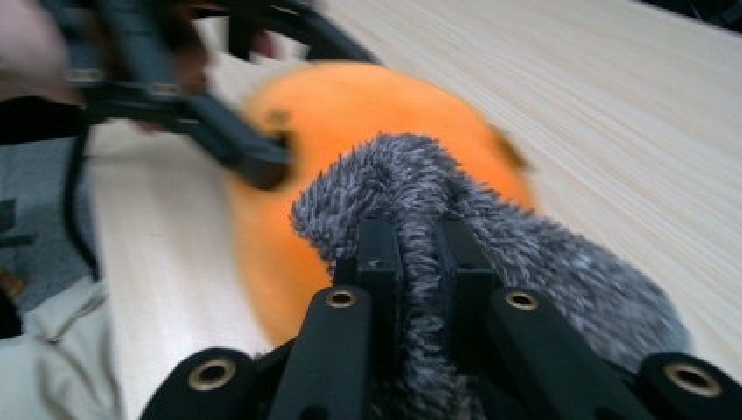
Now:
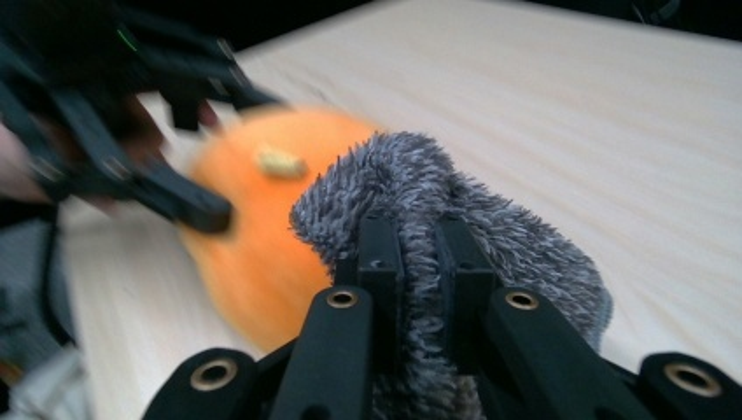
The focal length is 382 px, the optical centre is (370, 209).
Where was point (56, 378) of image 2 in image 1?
[71, 309]
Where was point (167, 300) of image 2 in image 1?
[197, 247]
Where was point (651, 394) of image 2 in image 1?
on the gripper
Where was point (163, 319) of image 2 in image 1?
[192, 267]
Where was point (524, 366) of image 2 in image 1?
on the gripper
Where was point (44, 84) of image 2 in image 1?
out of view
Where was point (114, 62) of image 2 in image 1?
out of view
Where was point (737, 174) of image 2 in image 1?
out of view
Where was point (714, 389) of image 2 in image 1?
on the gripper
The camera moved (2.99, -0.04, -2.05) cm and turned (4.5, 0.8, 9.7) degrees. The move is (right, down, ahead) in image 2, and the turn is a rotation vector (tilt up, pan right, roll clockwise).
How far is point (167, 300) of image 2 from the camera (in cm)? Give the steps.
In image 1: (197, 247)
Lens distortion: small
Corrected for the turn = (197, 247) rotated by (-4.5, -0.8, -9.7) degrees = (200, 308)
Shift in x = 200 - 167 = 33 px
Pixels from centre = 200 - 370 = -170 px
Depth = (focal length · move right - pixels from centre · move ahead) / shift = (382 · 2.99 - (-170) · (-2.05)) / 33 = (1142.18 - 348.5) / 33 = 793.68 / 33 = 24.1 cm
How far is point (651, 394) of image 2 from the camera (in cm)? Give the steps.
In image 1: it moves with the camera, so can't triangulate
Depth by eye ≈ 5.2 cm
